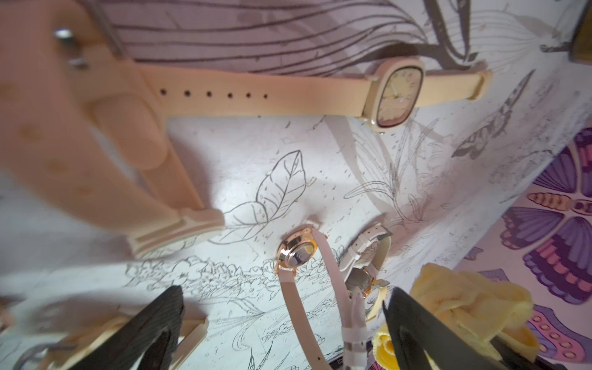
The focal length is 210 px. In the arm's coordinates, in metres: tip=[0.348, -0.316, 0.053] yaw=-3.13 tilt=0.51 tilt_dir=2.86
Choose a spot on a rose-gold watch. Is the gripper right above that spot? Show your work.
Rose-gold watch: pixel (296, 253)
Going straight down, the gripper lands at: (256, 238)
Error right in the picture ≈ 0.024 m
Error up in the picture ≈ -0.018 m
Picture right, in the arm's axes = (cos(yaw), sin(yaw)) = (cos(-3.13), sin(-3.13)) = (-1.000, -0.012)
Picture up, in the arm's axes = (-sin(yaw), cos(yaw)) = (0.012, -1.000)
Move = error right × picture right + error up × picture up = 0.024 × (-1.000, -0.012) + (-0.018) × (0.012, -1.000) = (-0.024, 0.018) m
Goal = tip + move = (0.348, -0.316) + (-0.024, 0.018) = (0.324, -0.298) m
Distance to move = √((-0.024)² + 0.018²) = 0.030 m
Lined up (within 0.02 m)? 0.030 ≥ 0.02, so no
